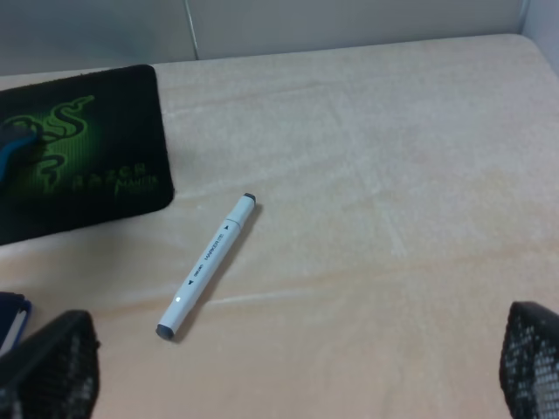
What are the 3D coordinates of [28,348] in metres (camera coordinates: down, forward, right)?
(0.025, 0.099, -0.046)

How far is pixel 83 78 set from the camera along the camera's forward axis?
610 millimetres

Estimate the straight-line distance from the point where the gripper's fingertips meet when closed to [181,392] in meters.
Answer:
0.28

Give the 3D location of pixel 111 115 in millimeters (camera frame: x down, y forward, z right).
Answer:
(-104, 564, -177)

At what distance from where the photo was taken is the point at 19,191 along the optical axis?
499 millimetres

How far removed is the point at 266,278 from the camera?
431mm

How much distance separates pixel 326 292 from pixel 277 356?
66 mm

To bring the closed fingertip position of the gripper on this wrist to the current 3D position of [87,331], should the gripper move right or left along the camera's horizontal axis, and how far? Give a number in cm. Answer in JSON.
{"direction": "left", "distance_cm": 4.6}

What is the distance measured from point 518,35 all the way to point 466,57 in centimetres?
8.1

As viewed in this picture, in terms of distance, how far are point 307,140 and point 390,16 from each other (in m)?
0.20

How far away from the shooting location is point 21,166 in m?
0.52

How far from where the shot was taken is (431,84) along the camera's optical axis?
585 millimetres

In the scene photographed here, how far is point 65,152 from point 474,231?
1.296 feet

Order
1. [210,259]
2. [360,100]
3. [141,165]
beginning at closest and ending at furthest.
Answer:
[210,259]
[141,165]
[360,100]

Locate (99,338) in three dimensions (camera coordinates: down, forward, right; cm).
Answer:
(9.6, 40.6, -13.6)

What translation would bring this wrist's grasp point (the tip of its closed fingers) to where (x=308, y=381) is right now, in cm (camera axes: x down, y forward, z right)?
(8.8, 25.3, 1.7)

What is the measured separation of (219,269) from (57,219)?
6.36 inches

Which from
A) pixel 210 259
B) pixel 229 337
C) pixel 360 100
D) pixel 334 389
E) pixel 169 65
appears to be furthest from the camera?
pixel 169 65

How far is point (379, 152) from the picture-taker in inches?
20.49

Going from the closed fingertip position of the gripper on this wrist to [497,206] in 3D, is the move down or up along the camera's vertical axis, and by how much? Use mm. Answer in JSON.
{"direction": "up", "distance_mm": 36}

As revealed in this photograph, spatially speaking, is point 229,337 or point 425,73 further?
point 425,73

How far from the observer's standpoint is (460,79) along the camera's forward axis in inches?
23.12

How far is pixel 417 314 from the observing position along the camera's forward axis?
40.1cm

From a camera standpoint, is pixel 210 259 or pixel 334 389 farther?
pixel 210 259

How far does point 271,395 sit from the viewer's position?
0.37 meters

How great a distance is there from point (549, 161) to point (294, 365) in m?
0.31
